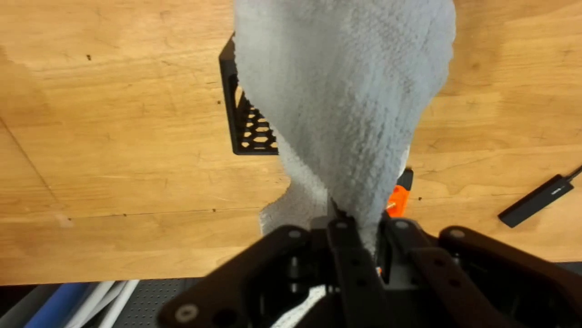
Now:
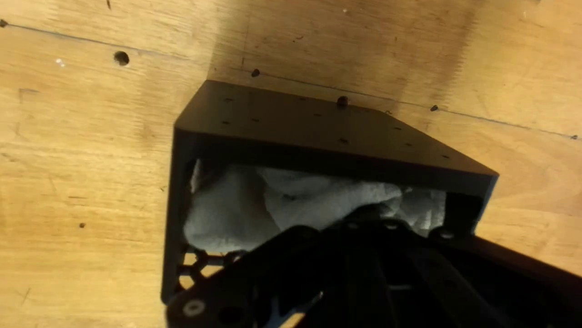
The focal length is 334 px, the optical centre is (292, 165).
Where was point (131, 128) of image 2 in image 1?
[232, 22]
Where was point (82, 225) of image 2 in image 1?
[218, 102]
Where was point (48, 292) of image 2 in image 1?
[210, 152]
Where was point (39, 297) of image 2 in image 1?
[206, 156]
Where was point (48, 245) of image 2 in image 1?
[202, 120]
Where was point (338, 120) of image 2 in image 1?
out of view
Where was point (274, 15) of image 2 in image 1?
out of view
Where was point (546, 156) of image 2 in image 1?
out of view
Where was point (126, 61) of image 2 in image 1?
out of view
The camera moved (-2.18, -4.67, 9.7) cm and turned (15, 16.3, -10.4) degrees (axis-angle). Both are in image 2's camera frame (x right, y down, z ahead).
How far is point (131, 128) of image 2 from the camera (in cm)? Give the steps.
Match in image 1: (232, 22)
Lens distortion: small
Without the rotation = (232, 22) rotated by (-15, -16.3, 10.4) degrees = (155, 93)
Disparity in y = 93 - 128 = -35 px
Pixels from centre = 93 - 165 = -72 px
Depth = (focal length * move down - pixels from centre * move ahead) / disparity = (334 * (-4.67) - (-72) * 9.7) / (-35) = (-1559.78 - (-698.4)) / (-35) = -861.38 / (-35) = 24.6 cm
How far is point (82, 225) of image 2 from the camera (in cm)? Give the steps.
Match in image 1: (218, 102)
Lens distortion: small
Without the rotation = (218, 102) rotated by (-15, -16.3, 10.4) degrees = (118, 166)
Disparity in y = 166 - 225 = -59 px
Pixels from centre = 166 - 165 = 1 px
Depth = (focal length * move down - pixels from centre * move ahead) / disparity = (334 * (-4.67) - 1 * 9.7) / (-59) = (-1559.78 - 9.7) / (-59) = -1569.48 / (-59) = 26.6 cm
